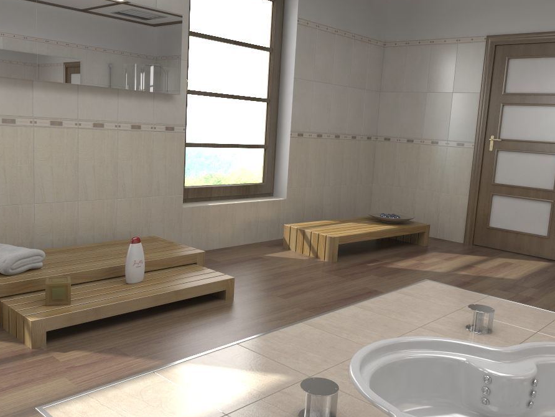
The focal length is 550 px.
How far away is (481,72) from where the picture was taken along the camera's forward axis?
558cm

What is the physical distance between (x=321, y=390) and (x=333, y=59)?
4.28 m

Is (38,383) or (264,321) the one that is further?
(264,321)

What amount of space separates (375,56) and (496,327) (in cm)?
384

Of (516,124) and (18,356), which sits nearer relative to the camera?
(18,356)

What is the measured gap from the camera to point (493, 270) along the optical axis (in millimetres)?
4691

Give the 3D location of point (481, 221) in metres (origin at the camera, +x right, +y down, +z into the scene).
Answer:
(2.12, 0.14, 5.69)

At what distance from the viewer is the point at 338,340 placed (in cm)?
295

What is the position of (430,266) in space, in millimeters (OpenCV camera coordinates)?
(1322, 499, 4719)

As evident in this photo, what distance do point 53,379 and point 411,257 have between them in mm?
3476

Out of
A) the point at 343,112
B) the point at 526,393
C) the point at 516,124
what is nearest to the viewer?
the point at 526,393

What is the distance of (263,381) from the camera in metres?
2.43

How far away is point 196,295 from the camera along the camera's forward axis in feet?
10.9

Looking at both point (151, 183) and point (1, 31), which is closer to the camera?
point (1, 31)

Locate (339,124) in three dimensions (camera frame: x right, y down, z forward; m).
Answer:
(0.67, -0.91, 5.95)

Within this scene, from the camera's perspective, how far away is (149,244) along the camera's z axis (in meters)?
3.98

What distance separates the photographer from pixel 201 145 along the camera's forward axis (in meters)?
4.85

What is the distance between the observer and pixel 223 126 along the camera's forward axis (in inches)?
198

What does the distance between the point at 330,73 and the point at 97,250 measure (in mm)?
3137

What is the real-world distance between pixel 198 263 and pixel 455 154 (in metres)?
3.29

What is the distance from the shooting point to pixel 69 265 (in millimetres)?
3310

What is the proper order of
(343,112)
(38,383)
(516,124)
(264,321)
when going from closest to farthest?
(38,383) < (264,321) < (516,124) < (343,112)

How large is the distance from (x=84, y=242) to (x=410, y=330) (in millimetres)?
2352
